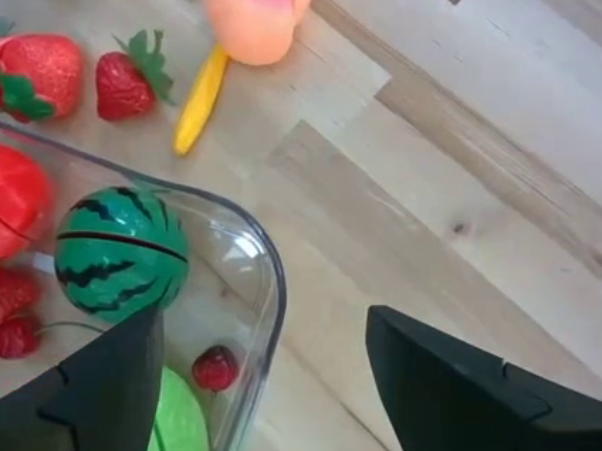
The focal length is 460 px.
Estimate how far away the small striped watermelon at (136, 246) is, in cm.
19.7
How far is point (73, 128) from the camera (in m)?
0.257
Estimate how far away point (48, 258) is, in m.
0.258
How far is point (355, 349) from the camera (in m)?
0.233
